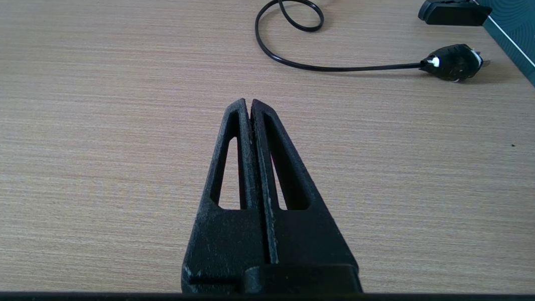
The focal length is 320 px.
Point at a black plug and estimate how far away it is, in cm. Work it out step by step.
Pixel: (453, 63)
Endpoints: (446, 46), (456, 81)
Size in pixels = √((456 - 446)² + (81 - 46)²) = 36 px
Physical size ≈ 3.3 cm
Depth = focal length × physical size / size in pixels = 320 × 3.3 / 36 = 29.3 cm
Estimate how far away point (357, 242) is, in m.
0.194
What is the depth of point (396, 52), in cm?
31.9
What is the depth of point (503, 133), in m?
0.250
